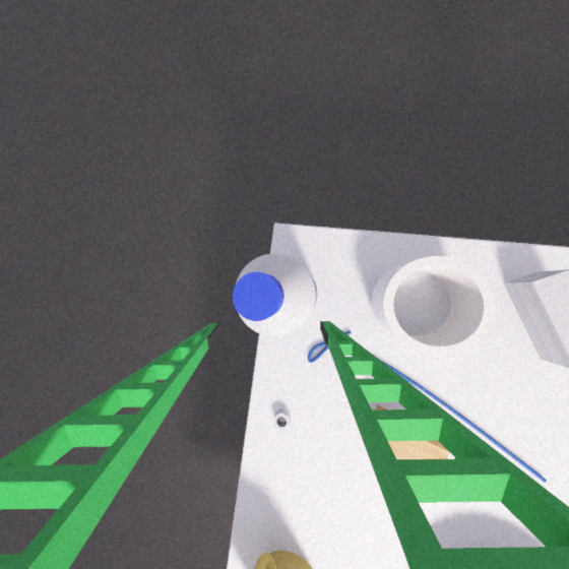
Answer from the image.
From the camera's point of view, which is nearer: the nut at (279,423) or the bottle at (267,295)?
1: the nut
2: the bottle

2

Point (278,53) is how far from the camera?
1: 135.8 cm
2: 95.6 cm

2

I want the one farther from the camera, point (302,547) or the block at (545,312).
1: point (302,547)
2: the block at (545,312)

1

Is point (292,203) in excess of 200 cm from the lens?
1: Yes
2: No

2

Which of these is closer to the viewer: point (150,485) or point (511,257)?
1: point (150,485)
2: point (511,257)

2

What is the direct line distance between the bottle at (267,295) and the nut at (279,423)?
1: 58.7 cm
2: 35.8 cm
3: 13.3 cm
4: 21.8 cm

4

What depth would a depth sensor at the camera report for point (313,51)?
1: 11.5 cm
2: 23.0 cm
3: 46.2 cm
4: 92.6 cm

4

